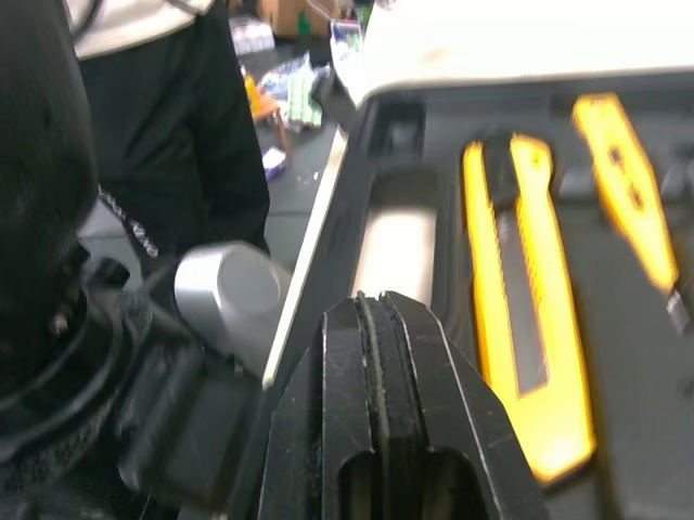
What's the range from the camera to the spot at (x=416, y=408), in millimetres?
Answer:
61 mm
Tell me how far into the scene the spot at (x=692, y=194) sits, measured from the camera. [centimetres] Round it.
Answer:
15 cm
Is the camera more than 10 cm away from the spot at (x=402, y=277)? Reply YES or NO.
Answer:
YES
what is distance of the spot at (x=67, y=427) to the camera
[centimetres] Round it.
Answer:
19 cm
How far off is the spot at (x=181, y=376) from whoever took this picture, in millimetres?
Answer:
97 mm
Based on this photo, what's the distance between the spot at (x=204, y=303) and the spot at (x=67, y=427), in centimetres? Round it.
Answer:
14 cm
